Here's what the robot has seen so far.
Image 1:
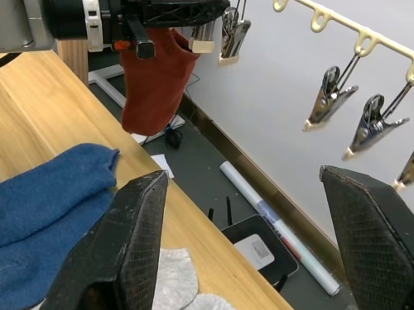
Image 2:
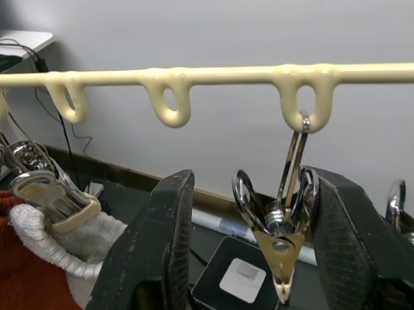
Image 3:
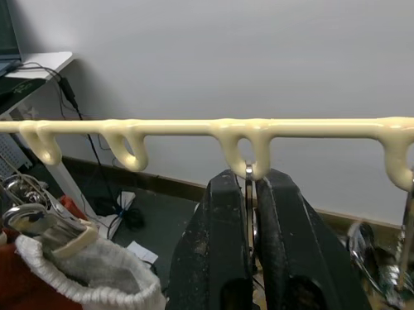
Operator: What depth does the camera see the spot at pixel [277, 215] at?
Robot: Looks like 0.072 m.
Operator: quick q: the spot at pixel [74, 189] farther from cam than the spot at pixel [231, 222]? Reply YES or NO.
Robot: YES
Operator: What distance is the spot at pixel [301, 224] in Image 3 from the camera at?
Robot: About 0.070 m from the camera.
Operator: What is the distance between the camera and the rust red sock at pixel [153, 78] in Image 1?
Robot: That's 0.355 m.
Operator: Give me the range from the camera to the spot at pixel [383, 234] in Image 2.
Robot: 0.066 m from the camera.
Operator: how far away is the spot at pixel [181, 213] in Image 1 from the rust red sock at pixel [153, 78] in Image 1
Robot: Roughly 0.174 m in a straight line.
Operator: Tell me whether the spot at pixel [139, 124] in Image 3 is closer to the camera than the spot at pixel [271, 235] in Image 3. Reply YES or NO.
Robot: NO
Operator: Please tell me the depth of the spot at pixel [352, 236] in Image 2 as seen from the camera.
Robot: I'd estimate 0.068 m.
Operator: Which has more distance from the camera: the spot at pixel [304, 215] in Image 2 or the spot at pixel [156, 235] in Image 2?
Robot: The farther one is the spot at pixel [304, 215] in Image 2.
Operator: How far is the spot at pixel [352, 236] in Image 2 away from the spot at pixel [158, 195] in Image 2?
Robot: It comes to 0.046 m.
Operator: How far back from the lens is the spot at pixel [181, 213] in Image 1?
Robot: Approximately 0.422 m.
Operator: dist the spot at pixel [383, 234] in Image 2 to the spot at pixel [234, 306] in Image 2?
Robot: My estimate is 0.909 m.
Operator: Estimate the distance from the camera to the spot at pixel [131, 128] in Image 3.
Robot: Roughly 0.103 m from the viewpoint.
